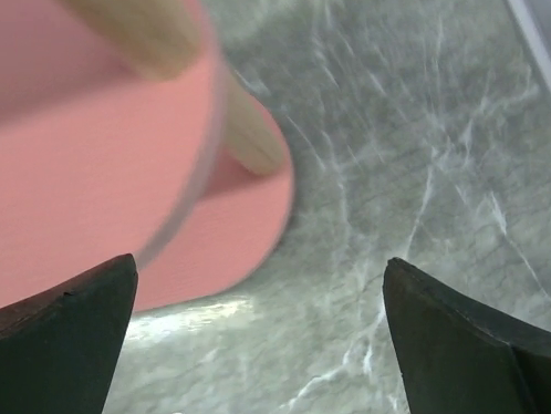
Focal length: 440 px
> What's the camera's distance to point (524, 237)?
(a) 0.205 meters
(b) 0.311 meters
b
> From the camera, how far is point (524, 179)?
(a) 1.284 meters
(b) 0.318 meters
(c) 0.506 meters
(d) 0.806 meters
b
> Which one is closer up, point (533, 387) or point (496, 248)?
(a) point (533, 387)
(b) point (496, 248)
a
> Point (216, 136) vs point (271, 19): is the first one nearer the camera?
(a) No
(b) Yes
b
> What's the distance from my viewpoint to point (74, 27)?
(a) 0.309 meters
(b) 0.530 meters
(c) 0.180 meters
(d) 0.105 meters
c
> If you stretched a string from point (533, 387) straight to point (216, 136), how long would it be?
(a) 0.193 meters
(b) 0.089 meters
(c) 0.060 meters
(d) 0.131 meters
d
